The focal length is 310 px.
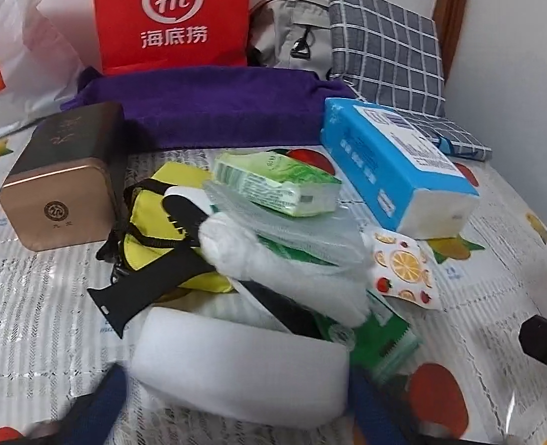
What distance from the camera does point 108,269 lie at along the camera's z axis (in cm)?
17.8

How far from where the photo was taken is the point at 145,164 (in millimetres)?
271

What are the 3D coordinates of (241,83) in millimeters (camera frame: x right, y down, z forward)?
(-44, -220, 446)

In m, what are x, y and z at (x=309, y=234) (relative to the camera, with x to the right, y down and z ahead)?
(0.018, 0.005, 0.152)

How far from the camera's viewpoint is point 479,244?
0.26m

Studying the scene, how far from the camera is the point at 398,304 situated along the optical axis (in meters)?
0.19

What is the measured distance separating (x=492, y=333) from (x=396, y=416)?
0.585 ft

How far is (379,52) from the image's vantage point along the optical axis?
17.09 inches

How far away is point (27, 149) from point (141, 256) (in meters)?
0.14

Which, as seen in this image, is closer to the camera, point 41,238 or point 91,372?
point 91,372

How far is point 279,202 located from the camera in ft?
0.58

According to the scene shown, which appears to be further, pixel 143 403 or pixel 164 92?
pixel 164 92

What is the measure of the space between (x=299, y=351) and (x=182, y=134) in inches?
9.65

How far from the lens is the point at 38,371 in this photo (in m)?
0.12

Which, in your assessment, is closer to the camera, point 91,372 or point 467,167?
point 91,372

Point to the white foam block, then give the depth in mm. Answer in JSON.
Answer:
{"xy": [242, 371], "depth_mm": 96}

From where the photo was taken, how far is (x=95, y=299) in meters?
0.12
